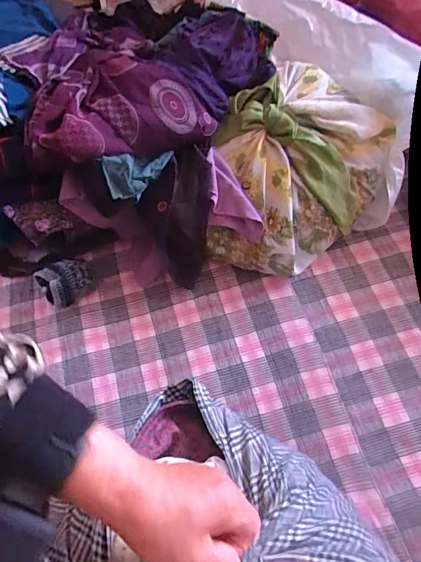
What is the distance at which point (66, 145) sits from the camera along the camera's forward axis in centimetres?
54.8

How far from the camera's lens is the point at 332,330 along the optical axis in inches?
24.68

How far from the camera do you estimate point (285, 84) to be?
25.89 inches

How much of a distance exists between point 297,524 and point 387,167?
0.527m

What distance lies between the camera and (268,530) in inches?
13.91

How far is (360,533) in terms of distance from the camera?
38.0cm

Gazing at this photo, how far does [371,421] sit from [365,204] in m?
0.333

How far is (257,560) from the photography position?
1.087 feet

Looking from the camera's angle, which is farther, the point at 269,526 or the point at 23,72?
the point at 23,72

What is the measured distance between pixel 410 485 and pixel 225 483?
35.6cm

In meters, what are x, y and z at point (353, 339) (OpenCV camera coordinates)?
(0.214, 0.087, 0.617)

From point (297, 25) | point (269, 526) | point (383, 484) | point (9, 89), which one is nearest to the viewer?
point (269, 526)

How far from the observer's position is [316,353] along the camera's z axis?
2.012 feet

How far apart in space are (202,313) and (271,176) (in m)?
0.237

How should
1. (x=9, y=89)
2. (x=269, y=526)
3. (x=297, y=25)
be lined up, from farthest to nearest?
(x=297, y=25), (x=9, y=89), (x=269, y=526)

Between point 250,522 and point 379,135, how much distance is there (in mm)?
580

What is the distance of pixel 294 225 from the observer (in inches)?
24.79

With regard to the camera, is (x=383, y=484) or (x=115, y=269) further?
(x=115, y=269)

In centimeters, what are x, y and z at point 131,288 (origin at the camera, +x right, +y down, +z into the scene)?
(-13.3, 1.3, 68.9)

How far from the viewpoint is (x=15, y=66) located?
0.657m

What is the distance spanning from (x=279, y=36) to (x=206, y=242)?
373 mm

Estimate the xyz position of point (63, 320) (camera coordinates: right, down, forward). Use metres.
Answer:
(-0.241, 0.064, 0.674)

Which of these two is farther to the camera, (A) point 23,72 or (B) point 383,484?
(A) point 23,72
